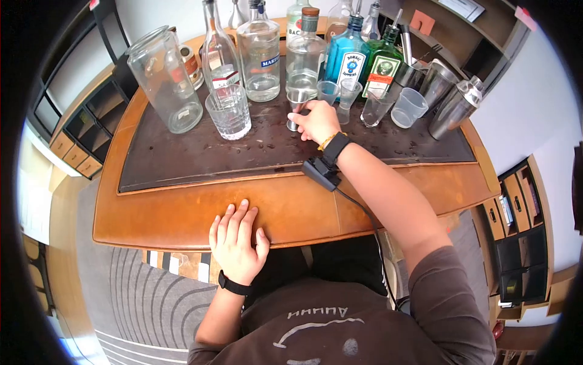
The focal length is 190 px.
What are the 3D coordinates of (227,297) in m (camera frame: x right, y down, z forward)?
(-0.135, 0.191, 0.268)

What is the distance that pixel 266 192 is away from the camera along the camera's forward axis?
0.336 metres

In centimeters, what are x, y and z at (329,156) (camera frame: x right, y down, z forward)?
(3.9, -4.8, 28.1)

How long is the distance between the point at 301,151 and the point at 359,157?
145mm

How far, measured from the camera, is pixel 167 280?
0.922 m

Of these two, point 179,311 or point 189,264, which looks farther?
point 179,311

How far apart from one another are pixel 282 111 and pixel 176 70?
1.059 ft

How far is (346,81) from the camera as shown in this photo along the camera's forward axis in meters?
0.378

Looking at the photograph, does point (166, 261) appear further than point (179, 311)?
No

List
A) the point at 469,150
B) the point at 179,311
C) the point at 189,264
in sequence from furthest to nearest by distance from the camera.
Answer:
the point at 179,311 > the point at 189,264 > the point at 469,150

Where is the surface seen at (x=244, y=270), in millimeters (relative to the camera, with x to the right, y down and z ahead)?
(-98, 133, 274)

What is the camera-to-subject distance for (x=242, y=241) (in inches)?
10.60

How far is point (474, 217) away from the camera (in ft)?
3.506

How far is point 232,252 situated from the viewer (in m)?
0.266

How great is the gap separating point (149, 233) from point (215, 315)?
217mm

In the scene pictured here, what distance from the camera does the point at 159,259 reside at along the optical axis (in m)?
0.681

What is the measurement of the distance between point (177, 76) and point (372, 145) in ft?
1.761

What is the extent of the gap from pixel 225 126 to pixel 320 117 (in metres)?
0.188

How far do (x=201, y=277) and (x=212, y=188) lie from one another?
1.910ft

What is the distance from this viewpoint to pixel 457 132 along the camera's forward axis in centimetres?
46.7

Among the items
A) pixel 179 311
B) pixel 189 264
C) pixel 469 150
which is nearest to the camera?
pixel 469 150

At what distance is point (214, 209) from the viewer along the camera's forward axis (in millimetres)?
314
